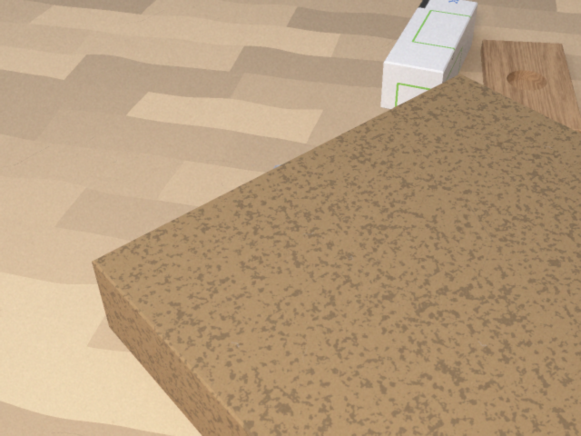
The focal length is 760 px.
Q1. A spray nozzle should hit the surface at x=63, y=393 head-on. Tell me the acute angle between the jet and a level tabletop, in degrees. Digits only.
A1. 90

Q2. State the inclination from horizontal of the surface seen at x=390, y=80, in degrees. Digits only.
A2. 90

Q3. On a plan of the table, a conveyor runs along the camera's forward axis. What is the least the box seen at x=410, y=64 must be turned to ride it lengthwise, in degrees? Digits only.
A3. 23

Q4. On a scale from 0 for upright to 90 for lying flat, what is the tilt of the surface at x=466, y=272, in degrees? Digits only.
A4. 90

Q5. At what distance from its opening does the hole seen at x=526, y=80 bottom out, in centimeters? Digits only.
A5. 0.7

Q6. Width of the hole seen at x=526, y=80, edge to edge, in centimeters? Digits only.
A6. 2.3

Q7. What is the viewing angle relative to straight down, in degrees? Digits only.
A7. 49

